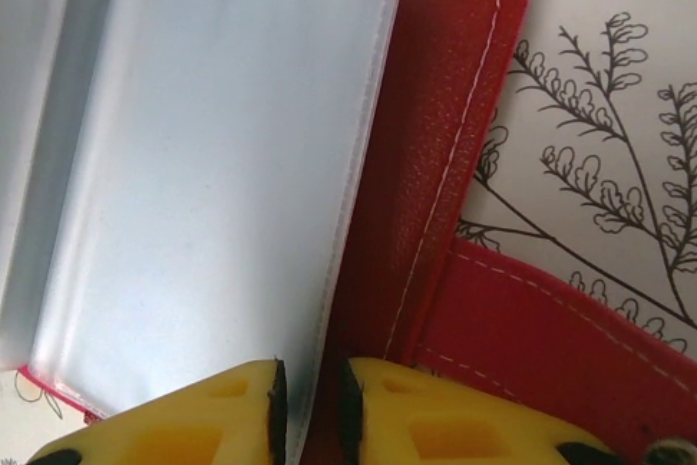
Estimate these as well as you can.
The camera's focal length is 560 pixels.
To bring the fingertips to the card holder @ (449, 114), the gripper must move 0.020 meters to the right, 0.043 meters up and 0.011 meters forward.
